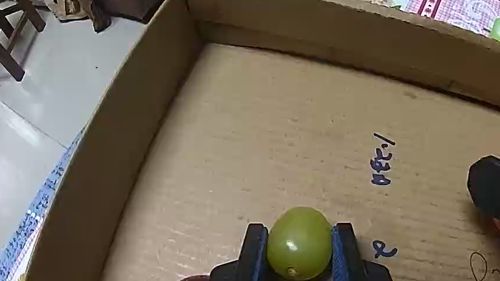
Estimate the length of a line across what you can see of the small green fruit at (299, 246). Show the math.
Real size ≈ 2.5 cm
Opposite edges: (299, 207), (299, 280)
Apparent size = 280 - 207 = 73 px
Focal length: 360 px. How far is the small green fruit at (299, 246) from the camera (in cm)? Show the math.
Distance = focal length × real size / apparent size = 360 × 2.5 / 73 = 12.3 cm
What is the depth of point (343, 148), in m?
0.148
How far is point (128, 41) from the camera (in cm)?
123.9
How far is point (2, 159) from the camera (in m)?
1.032
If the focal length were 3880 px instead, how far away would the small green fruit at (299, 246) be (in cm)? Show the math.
Distance = focal length × real size / apparent size = 3880 × 2.5 / 73 = 132.9 cm
